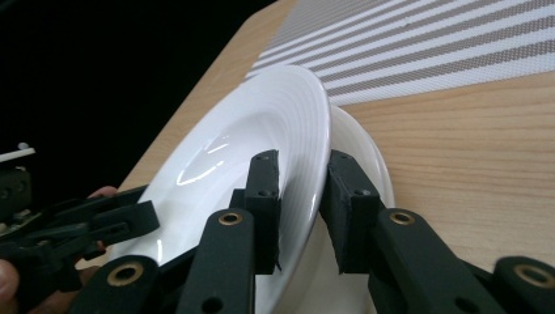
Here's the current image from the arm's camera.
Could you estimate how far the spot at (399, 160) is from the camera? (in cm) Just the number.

17.3

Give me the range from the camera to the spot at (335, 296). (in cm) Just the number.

10.3

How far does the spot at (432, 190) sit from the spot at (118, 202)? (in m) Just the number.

0.248

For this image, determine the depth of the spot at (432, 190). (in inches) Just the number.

5.9

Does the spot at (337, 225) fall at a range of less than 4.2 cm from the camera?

nope

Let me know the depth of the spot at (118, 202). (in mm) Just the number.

253

